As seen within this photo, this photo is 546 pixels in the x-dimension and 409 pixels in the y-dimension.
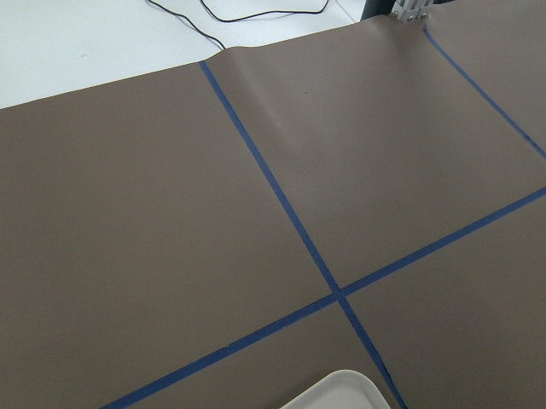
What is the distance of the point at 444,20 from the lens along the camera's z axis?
2.387 ft

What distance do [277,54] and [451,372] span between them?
0.50 meters

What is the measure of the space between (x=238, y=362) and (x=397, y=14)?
630 millimetres

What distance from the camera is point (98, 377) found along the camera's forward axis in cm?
36.9

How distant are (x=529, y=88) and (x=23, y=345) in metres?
0.80

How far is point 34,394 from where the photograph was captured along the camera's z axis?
355 millimetres

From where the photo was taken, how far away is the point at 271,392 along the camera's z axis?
0.38 metres

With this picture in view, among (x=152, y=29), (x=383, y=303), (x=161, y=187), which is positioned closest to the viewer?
(x=383, y=303)

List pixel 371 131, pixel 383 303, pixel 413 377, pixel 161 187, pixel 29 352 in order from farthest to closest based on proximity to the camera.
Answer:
pixel 371 131 → pixel 161 187 → pixel 383 303 → pixel 413 377 → pixel 29 352

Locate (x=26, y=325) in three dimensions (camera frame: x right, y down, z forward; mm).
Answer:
(-240, 116, 383)

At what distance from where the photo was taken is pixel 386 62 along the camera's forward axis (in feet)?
2.12

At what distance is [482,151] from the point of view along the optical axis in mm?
574

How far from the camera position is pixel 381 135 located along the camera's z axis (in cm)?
56.5

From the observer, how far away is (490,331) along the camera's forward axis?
438mm

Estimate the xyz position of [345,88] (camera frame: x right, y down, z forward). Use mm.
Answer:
(110, -181, 605)

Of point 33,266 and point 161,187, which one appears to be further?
point 161,187

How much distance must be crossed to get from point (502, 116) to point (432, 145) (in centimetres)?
14.8

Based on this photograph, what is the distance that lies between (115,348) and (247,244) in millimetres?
171

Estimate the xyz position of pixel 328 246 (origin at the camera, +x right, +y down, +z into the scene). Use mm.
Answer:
(64, 47, 467)

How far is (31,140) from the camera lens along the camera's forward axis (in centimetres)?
48.9

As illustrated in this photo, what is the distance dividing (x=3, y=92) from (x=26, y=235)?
0.36 m

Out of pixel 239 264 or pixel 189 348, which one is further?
pixel 239 264

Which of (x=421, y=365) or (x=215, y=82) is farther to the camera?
(x=215, y=82)
